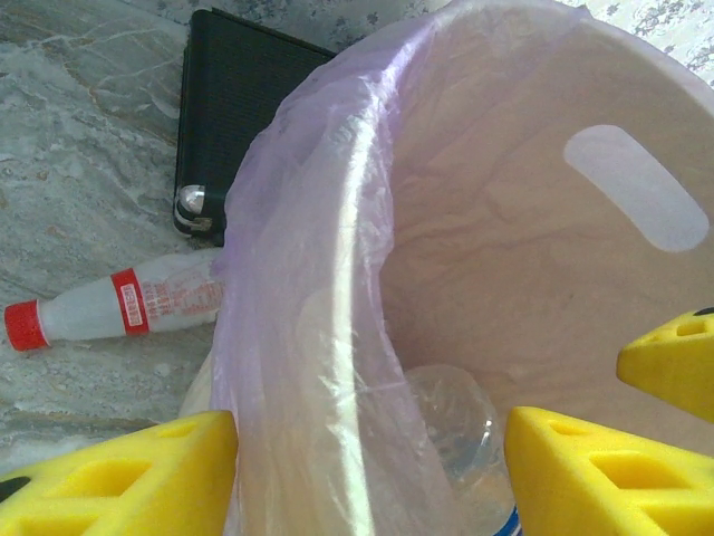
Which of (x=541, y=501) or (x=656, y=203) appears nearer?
(x=541, y=501)

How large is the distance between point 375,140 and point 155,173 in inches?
13.29

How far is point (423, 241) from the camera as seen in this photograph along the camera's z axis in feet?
0.93

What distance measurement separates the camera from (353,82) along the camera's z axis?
98mm

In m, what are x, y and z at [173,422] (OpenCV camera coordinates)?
(-0.036, 0.029, 0.082)

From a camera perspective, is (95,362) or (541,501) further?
(95,362)

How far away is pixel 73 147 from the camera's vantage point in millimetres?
343

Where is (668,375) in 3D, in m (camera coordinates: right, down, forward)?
(0.115, 0.040, 0.162)

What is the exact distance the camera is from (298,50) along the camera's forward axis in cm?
41.9

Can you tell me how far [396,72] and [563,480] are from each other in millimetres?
89

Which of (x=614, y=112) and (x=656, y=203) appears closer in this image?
(x=614, y=112)

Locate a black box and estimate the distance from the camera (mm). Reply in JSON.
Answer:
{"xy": [234, 112], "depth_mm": 356}

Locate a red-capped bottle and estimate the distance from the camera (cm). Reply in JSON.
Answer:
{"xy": [123, 306], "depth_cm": 28.5}

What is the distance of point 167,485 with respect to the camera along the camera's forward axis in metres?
0.06

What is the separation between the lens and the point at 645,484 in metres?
0.07

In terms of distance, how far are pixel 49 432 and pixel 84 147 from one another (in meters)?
0.21

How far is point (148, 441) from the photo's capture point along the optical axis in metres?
0.07

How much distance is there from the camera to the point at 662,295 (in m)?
0.24

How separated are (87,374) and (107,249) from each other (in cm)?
9.3
